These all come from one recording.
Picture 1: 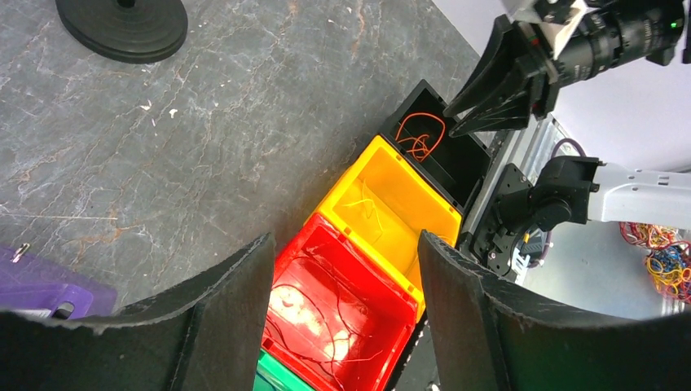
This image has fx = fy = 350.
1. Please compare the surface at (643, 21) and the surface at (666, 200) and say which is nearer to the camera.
The surface at (643, 21).
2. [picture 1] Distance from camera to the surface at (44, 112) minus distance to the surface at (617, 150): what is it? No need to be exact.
Approx. -400 mm.
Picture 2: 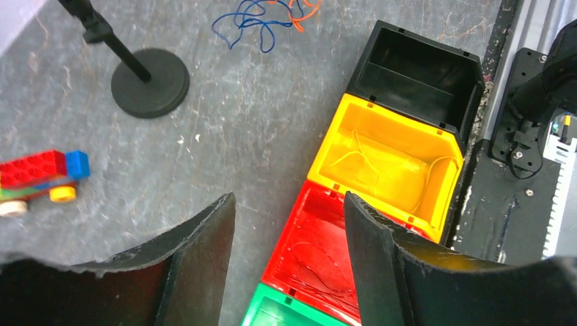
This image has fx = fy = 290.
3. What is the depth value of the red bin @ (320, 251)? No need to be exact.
Approx. 384 mm.
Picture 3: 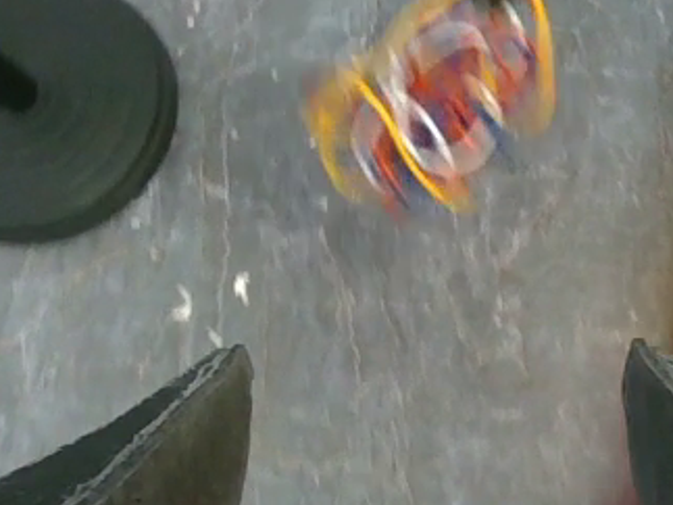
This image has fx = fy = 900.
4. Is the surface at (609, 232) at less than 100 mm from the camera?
No.
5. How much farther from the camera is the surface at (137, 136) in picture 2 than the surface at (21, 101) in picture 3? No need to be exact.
58 mm.
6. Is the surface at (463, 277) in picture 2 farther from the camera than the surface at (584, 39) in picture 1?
No.
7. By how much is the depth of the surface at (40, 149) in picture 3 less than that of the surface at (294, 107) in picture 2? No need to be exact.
72 mm.
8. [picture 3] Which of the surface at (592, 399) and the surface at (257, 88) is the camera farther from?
The surface at (257, 88).
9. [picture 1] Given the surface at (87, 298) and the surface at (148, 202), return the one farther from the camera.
The surface at (148, 202).
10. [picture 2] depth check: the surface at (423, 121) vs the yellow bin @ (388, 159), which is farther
The yellow bin @ (388, 159).
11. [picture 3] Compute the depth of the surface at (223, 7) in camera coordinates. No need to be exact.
Approx. 393 mm.
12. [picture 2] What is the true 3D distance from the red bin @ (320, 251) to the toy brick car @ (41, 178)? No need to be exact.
Approx. 352 mm.
